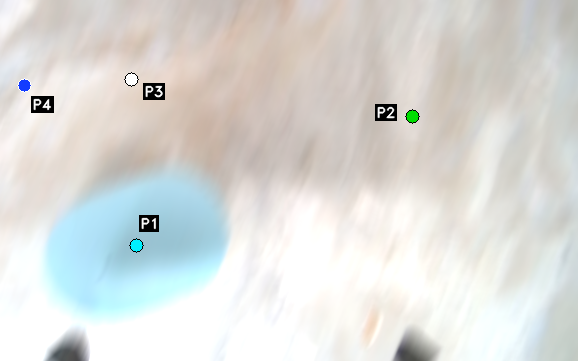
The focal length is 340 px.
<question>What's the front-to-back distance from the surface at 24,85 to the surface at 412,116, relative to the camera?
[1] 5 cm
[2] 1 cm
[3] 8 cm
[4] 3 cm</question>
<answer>1</answer>
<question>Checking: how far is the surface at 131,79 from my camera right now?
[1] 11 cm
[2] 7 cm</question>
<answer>1</answer>
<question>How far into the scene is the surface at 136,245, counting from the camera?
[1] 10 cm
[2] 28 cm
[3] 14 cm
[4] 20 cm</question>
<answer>1</answer>
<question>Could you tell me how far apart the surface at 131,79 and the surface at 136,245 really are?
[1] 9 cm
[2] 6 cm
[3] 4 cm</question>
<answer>2</answer>
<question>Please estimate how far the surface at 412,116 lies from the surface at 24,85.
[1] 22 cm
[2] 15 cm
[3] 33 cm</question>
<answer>2</answer>
